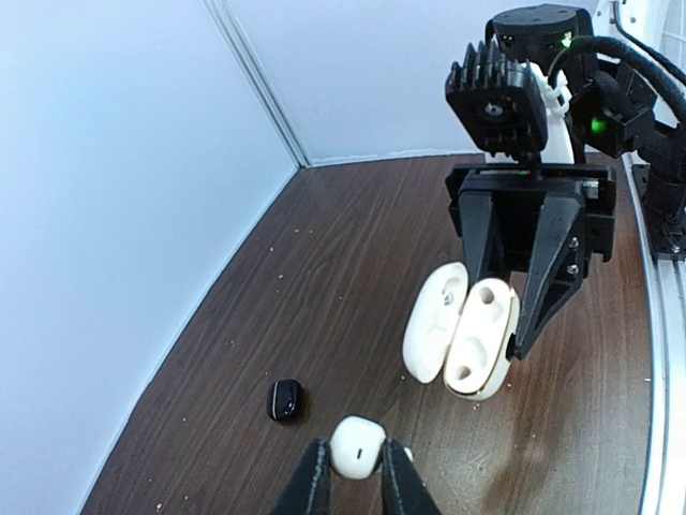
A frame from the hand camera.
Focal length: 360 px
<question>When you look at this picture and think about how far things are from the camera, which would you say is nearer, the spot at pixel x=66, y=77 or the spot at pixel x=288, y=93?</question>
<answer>The spot at pixel x=66, y=77</answer>
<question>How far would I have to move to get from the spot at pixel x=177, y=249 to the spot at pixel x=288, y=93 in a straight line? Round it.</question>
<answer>Roughly 0.43 m</answer>
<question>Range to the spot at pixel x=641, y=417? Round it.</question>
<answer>Roughly 0.25 m</answer>
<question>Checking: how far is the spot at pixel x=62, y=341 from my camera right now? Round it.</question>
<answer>Roughly 0.43 m</answer>
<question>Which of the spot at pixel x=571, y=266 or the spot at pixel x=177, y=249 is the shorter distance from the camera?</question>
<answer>The spot at pixel x=571, y=266</answer>
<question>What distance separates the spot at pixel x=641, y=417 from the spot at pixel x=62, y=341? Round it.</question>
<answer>Roughly 0.76 m</answer>
